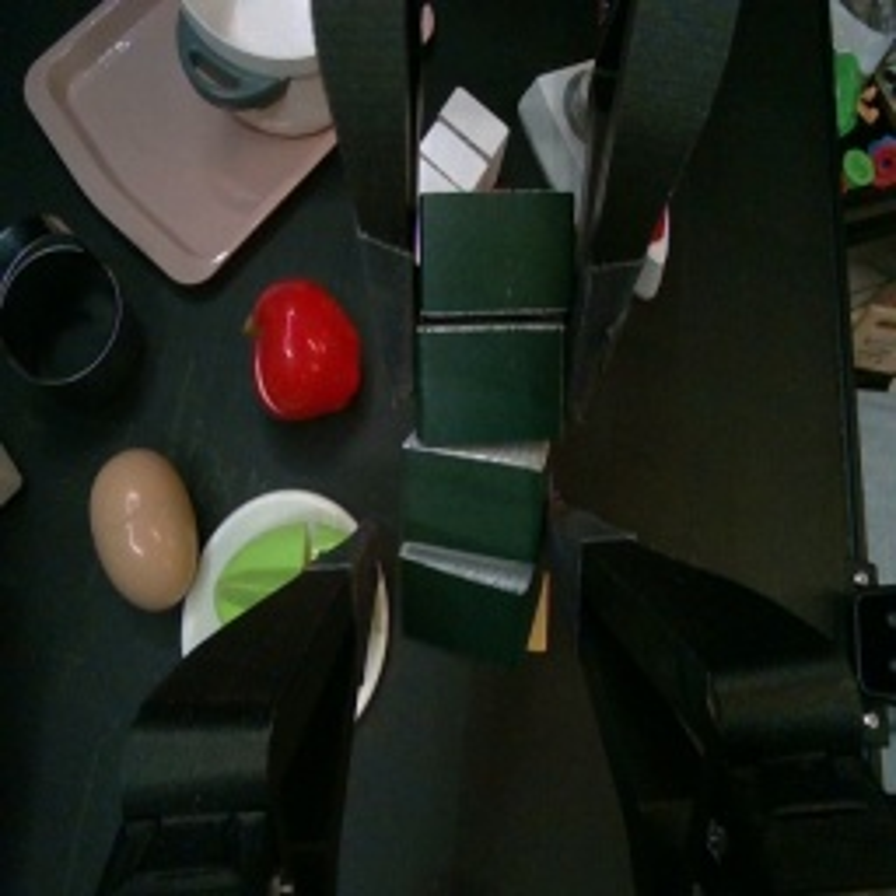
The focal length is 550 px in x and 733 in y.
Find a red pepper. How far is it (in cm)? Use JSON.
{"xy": [306, 344], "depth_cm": 26.8}
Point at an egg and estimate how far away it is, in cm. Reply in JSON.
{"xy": [141, 519], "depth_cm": 24.5}
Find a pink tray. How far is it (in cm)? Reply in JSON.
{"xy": [141, 159], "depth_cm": 32.3}
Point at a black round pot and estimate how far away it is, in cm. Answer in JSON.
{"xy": [54, 299], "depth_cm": 29.0}
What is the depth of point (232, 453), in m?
0.293
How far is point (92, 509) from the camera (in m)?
0.247
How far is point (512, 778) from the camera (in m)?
0.276
